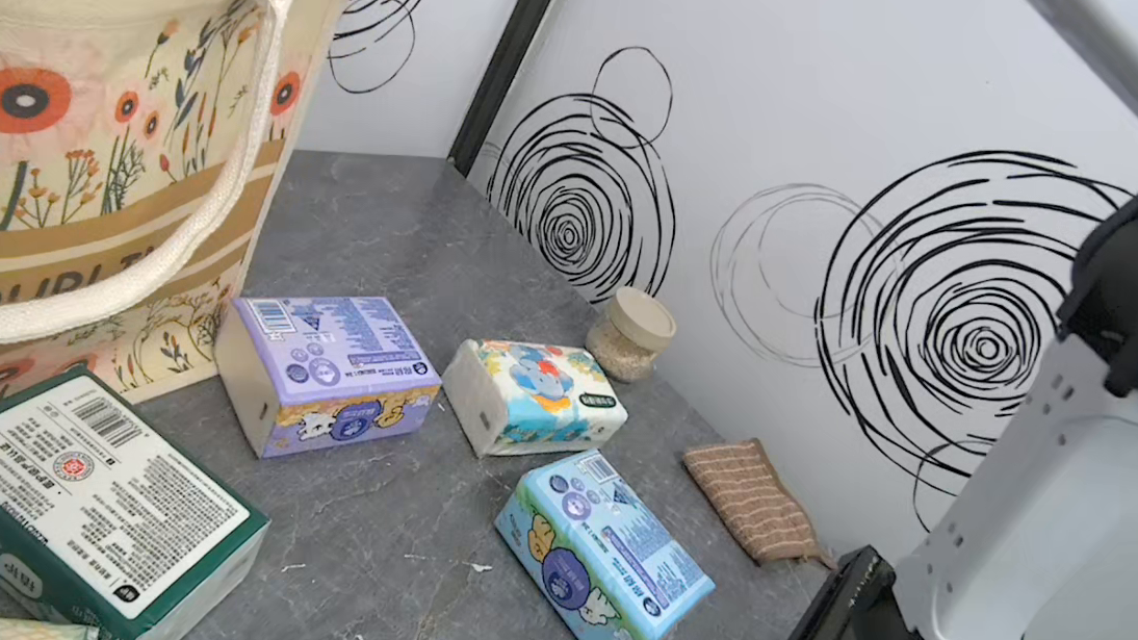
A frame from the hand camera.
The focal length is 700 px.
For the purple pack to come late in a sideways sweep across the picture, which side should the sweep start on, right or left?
right
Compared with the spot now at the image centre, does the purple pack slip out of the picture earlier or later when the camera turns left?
later
